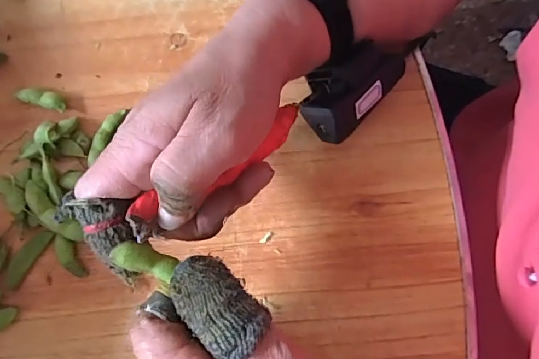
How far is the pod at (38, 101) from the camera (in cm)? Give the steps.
Edges: (15, 94), (67, 104)
Actual size ≈ 3.8 cm
Size in pixels = √((67 − 15)² + (104 − 94)²) = 53 px
Focal length ≈ 430 px
Depth = focal length × actual size ÷ size in pixels = 430 × 3.8 ÷ 53 = 30.8 cm
